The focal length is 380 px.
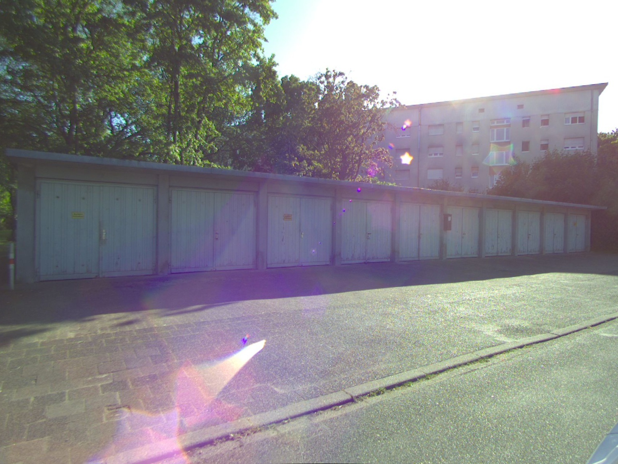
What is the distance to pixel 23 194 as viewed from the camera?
8653 millimetres

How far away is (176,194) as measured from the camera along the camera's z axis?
34.5 feet

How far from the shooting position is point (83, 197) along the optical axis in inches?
371

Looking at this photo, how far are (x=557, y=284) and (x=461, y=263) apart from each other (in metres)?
4.56

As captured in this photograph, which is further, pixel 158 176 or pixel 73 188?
pixel 158 176

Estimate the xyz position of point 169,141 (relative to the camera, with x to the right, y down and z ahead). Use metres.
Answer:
(-5.56, -3.50, 15.60)

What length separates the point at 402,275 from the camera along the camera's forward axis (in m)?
11.2

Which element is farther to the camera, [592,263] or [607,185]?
[607,185]

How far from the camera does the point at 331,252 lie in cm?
1325

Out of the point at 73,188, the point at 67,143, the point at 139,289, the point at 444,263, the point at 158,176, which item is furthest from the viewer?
the point at 67,143

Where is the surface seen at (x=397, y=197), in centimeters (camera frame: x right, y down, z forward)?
(343, -129, 1461)

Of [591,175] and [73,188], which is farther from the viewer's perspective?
[591,175]

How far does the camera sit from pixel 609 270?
12.9 meters

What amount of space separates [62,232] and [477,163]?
146 feet

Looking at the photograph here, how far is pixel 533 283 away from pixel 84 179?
11.7m

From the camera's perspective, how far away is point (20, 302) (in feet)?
22.0

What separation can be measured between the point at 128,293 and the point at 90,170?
3.55 m

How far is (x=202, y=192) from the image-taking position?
1089cm

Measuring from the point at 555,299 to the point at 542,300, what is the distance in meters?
0.37

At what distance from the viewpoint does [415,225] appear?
1537 centimetres

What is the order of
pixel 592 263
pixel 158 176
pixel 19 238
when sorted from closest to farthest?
pixel 19 238, pixel 158 176, pixel 592 263

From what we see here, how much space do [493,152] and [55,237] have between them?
156 feet

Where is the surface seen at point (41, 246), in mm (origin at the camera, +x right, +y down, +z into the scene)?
(-6099, 320, 9028)
